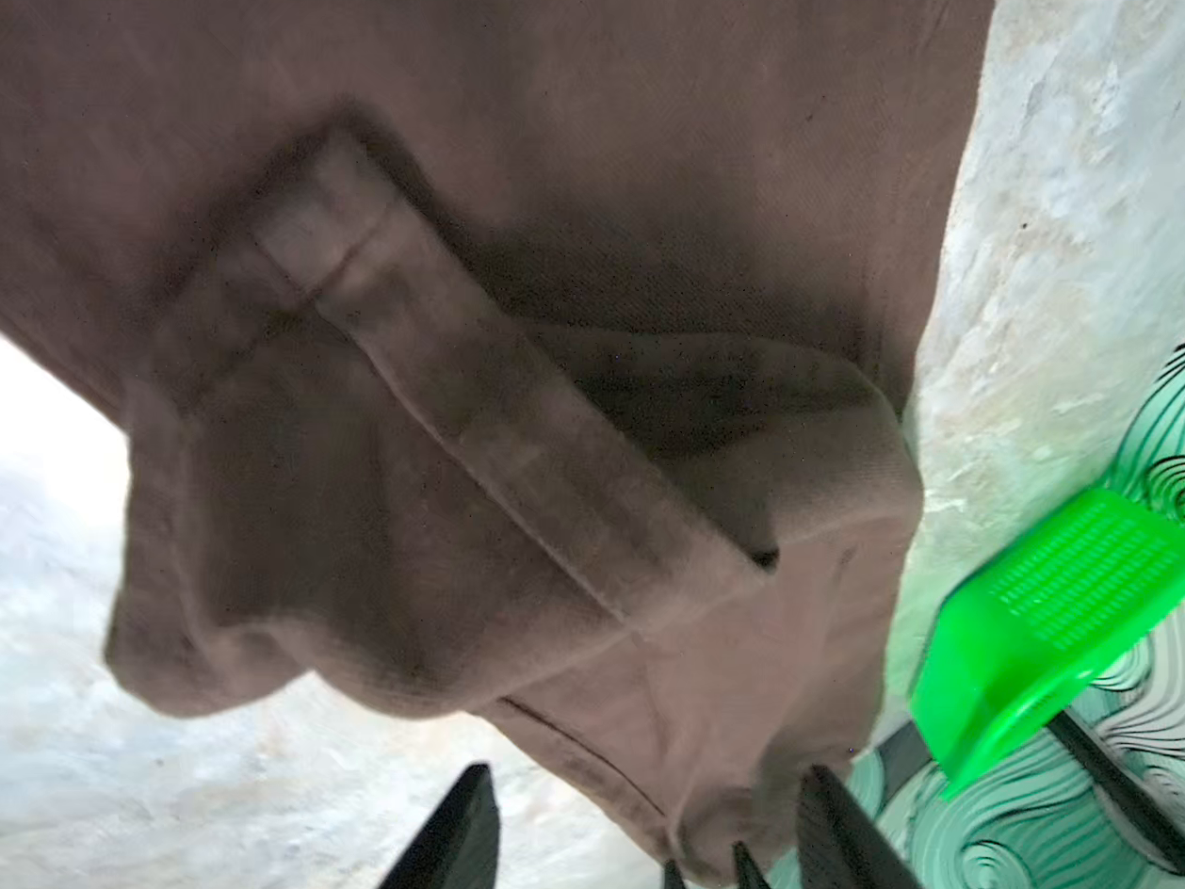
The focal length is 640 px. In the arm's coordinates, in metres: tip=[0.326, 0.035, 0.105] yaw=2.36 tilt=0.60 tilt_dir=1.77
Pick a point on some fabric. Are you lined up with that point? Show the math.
Fabric: at (570, 519)
Where the gripper would land, going straight down: (520, 554)
Gap right in the picture ~ 0.011 m
Gap up in the picture ~ 0.003 m
Picture right, in the arm's axes = (cos(yaw), sin(yaw)) = (cos(2.36), sin(2.36)) = (-0.710, 0.704)
Picture up, in the arm's axes = (-sin(yaw), cos(yaw)) = (-0.704, -0.710)
Move = gap right * picture right + gap up * picture up = 0.011 * (-0.710, 0.704) + 0.003 * (-0.704, -0.710) = (-0.010, 0.006) m
Target = tip + move = (0.326, 0.035) + (-0.010, 0.006) = (0.316, 0.041) m
Length of the move = sqrt((-0.010)**2 + 0.006**2) = 0.012 m
Lined up (within 0.02 m)? 0.012 < 0.02, so yes
